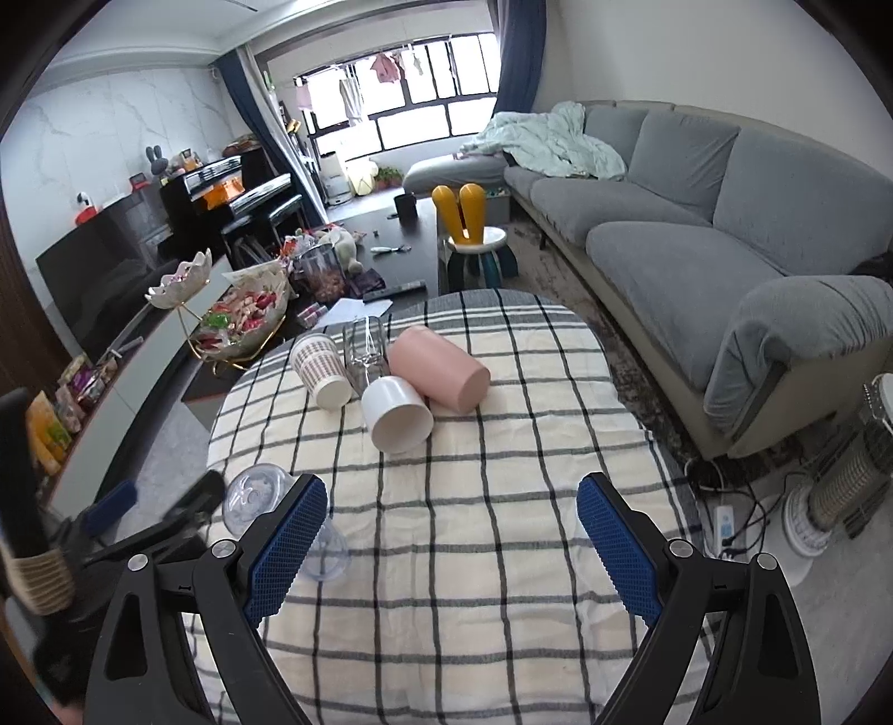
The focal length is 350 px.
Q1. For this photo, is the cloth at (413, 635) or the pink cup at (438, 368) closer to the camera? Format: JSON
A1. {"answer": "cloth"}

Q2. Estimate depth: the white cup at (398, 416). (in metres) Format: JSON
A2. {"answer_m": 0.336}

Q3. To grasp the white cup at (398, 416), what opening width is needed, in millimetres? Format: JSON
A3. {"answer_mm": 60}

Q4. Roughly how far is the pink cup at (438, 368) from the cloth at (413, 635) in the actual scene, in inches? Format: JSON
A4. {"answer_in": 10.4}

